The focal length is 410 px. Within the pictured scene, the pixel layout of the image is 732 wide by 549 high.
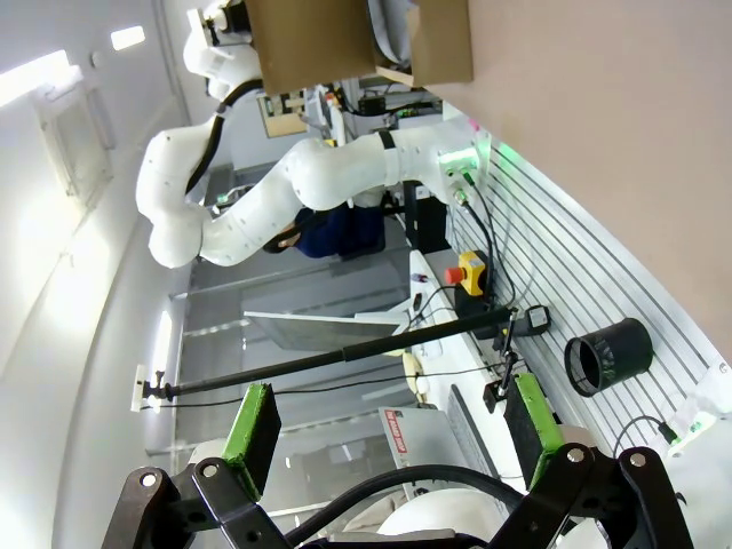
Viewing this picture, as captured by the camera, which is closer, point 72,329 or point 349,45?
point 349,45

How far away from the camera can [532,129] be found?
401 mm

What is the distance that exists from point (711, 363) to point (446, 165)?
621 millimetres

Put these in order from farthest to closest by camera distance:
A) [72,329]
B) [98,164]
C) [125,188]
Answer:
[125,188], [98,164], [72,329]

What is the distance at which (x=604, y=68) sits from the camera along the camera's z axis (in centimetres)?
26.6

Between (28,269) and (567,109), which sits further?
(28,269)

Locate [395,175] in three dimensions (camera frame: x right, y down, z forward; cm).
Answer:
(6.0, -22.0, 83.0)

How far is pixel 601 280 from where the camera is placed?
53.8cm

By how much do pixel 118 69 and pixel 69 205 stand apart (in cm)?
175.9

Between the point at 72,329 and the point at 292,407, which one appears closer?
the point at 72,329

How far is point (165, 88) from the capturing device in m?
4.33

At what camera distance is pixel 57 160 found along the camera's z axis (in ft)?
6.66

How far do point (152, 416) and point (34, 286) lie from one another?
1.42 metres

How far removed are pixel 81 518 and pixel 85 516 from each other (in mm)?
37

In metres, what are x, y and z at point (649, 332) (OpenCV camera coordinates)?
(0.368, 0.064, 0.451)

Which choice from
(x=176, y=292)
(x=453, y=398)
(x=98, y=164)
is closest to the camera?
(x=453, y=398)

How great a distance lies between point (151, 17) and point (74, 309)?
12.980ft

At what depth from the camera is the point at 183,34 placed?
14.654 ft

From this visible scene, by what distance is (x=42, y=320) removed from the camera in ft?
5.69

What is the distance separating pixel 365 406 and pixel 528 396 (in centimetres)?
301.8

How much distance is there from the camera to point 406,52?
0.54m

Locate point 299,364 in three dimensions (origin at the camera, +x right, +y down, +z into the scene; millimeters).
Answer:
(-100, 122, 614)

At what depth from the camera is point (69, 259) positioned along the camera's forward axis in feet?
6.85
